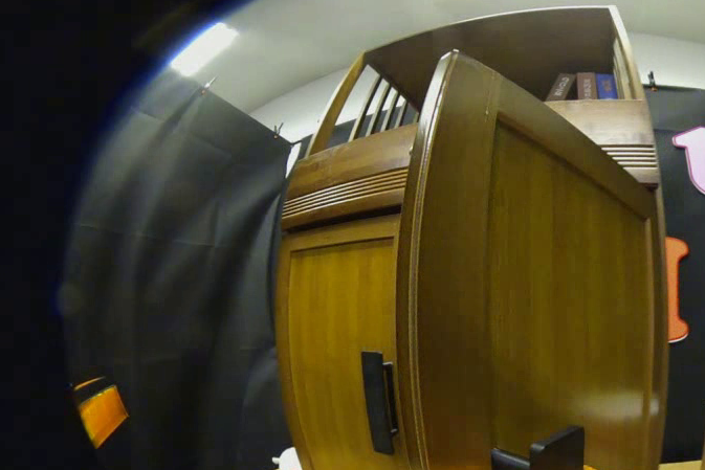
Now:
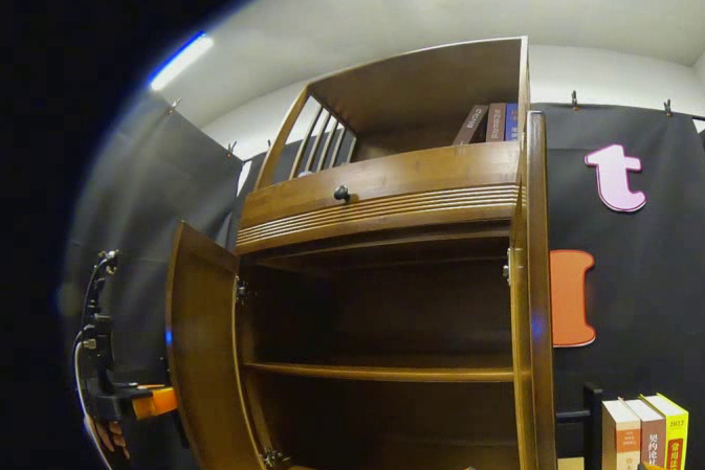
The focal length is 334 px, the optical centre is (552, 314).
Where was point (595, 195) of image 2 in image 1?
[686, 178]
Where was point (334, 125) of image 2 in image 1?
[394, 98]
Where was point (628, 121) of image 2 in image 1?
out of view
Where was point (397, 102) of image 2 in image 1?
hidden
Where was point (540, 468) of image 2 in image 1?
moved
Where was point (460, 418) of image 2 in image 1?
hidden
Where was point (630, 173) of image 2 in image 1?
out of view
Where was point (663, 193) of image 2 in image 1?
out of view
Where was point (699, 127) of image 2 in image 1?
out of view
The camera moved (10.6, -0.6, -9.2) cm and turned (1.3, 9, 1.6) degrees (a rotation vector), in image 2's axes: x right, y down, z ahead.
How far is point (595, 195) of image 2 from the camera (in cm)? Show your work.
In image 1: (686, 178)
Lens distortion: too large to triangulate
Depth by eye: about 101.1 cm
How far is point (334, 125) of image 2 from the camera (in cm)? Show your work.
In image 1: (394, 98)
Lens distortion: too large to triangulate
Depth by eye: about 69.5 cm
